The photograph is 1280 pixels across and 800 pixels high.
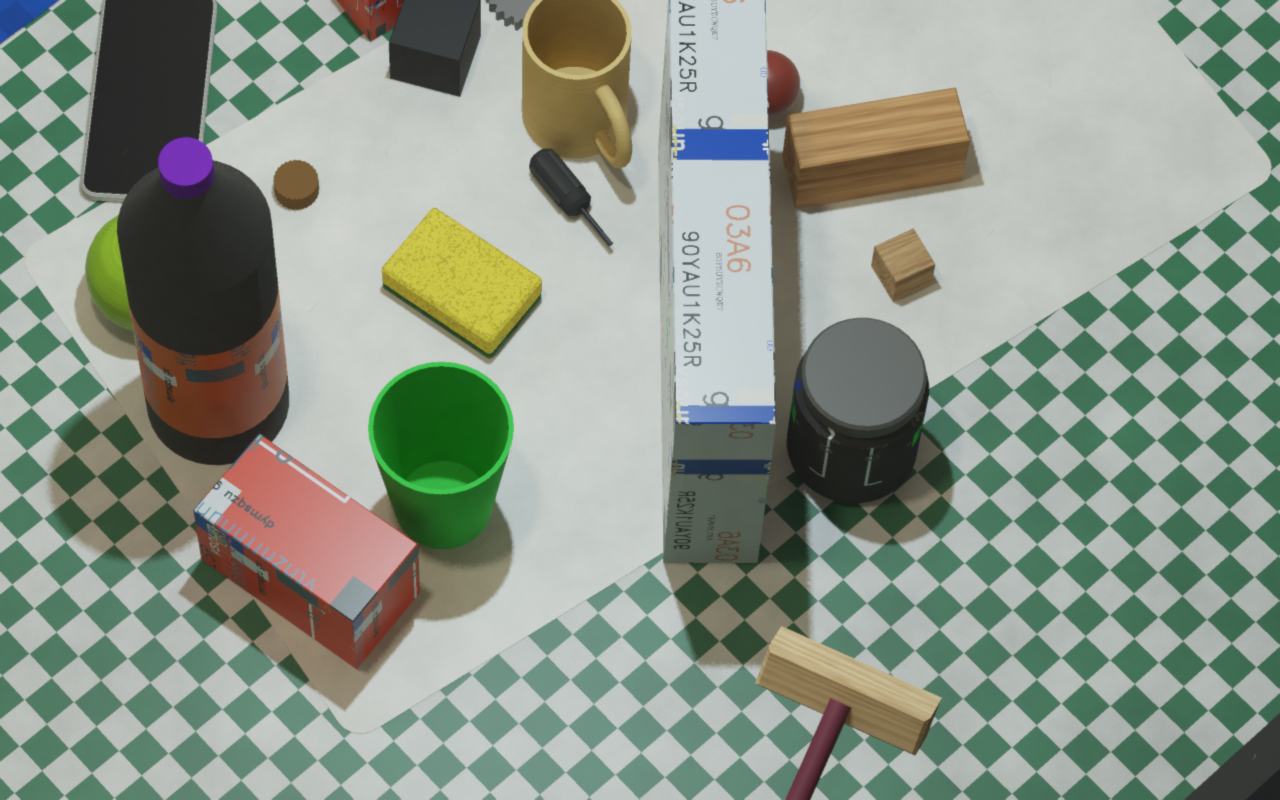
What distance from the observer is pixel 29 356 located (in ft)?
8.963

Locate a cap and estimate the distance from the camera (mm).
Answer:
(296, 184), 2771 mm

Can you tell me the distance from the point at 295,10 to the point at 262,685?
0.464 m

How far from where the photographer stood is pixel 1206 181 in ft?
9.208

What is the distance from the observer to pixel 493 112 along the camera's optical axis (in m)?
2.813

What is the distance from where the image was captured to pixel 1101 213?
2.795m

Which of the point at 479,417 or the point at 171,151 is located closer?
the point at 171,151

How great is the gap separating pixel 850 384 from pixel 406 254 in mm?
305

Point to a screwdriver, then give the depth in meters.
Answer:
(563, 186), 2.769 meters

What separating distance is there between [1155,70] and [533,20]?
0.410 meters

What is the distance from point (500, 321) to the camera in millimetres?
2722

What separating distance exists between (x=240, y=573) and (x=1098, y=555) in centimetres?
52.0

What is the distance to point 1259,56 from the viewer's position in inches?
112.09

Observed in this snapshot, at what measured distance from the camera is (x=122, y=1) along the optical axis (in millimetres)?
2830

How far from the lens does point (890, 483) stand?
2686 millimetres

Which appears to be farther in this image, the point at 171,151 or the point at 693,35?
the point at 693,35

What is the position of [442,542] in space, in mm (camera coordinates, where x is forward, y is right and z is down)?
(2671, -119, 86)

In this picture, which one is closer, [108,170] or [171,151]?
[171,151]

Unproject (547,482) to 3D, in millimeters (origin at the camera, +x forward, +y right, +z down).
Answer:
(2705, -57, 50)
